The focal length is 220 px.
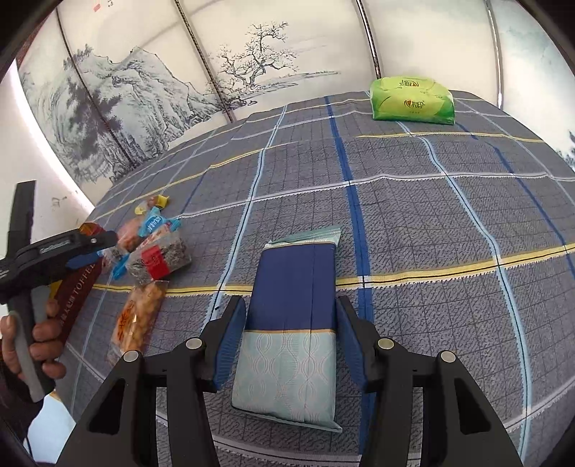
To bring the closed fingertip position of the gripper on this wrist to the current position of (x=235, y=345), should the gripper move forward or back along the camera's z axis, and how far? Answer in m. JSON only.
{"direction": "back", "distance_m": 0.038}

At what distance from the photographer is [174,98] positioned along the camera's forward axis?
0.563 meters

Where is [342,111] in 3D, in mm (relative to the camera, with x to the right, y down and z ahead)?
(100, -246, 350)

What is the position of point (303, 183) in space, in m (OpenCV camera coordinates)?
(0.015, -0.061, 0.220)

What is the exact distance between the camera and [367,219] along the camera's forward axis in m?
0.164

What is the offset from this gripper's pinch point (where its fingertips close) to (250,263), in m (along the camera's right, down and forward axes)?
(-0.031, -0.021, 0.041)

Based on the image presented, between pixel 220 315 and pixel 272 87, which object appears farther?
pixel 272 87

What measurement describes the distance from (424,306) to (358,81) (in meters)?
0.653

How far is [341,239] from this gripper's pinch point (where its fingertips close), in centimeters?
6.2

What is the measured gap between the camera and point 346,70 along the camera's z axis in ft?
1.564

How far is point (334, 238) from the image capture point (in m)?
0.149

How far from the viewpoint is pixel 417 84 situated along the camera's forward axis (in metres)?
0.235

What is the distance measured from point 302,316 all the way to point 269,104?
680 millimetres

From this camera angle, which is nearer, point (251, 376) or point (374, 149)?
point (251, 376)

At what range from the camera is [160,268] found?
6.56 inches

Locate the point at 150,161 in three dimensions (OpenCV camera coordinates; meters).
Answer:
(-0.473, -0.280, 0.611)

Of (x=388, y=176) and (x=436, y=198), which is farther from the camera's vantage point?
(x=388, y=176)

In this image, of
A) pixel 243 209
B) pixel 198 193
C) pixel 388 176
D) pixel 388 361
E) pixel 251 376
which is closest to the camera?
pixel 388 361

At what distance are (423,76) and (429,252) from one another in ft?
2.152

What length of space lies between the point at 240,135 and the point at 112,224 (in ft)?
1.096

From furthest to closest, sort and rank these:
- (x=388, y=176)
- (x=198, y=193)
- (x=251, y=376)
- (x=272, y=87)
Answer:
1. (x=272, y=87)
2. (x=198, y=193)
3. (x=388, y=176)
4. (x=251, y=376)

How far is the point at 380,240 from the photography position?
14.8 centimetres

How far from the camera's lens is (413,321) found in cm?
10.4

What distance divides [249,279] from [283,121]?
35.2 cm

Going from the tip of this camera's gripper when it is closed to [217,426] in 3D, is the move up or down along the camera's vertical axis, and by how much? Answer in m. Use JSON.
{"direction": "down", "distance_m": 0.073}

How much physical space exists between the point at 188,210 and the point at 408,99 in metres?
0.347

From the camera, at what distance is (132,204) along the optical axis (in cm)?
38.0
